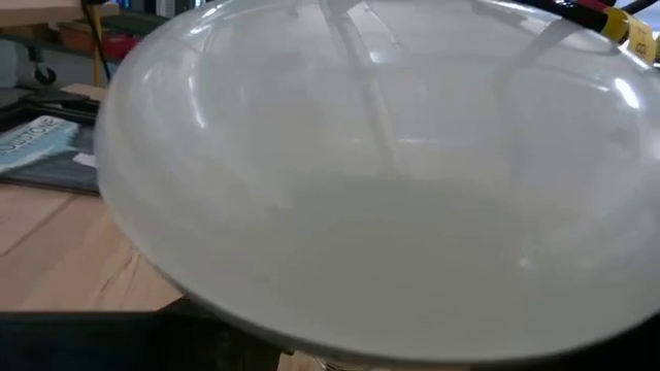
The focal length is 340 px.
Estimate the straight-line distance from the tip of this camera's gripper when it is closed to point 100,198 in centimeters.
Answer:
35.9

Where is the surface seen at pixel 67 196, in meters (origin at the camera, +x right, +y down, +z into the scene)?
(-0.279, 0.008, 0.348)

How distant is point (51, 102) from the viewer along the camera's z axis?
47.7 cm

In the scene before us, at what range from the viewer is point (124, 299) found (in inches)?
10.34

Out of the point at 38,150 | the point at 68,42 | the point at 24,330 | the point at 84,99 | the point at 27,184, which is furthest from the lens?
the point at 68,42

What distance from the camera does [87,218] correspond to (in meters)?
0.327

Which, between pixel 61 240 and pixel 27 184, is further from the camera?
pixel 27 184

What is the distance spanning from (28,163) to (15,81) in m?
2.598

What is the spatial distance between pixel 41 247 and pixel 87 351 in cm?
33.7

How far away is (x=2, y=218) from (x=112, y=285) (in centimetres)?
13.6

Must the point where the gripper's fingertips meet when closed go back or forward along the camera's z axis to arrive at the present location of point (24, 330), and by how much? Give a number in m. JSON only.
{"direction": "back", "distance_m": 0.074}

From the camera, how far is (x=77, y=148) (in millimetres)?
415

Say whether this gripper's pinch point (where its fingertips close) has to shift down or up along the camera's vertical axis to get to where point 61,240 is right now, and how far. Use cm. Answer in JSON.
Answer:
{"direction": "down", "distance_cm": 2.8}

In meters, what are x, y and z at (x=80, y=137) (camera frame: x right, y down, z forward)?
(-0.334, -0.068, 0.438)

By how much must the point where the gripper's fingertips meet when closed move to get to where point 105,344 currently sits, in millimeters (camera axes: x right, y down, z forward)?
(-35, -2, -73)

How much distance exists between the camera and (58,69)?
7.668 ft

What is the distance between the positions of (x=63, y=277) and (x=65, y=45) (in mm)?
2210

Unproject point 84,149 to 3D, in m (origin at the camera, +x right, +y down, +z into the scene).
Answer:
(-0.313, -0.049, 0.416)

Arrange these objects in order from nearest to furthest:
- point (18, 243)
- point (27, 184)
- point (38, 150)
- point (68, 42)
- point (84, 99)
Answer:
1. point (18, 243)
2. point (27, 184)
3. point (38, 150)
4. point (84, 99)
5. point (68, 42)

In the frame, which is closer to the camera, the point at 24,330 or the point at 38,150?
the point at 24,330

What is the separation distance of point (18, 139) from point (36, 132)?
0.081 ft

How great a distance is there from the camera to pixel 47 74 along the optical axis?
2.353 metres

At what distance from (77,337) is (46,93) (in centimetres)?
62.8

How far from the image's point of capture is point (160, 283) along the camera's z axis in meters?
0.284

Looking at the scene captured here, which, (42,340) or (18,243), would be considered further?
(18,243)

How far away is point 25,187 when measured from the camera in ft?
1.131

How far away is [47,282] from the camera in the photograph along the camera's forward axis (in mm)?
259
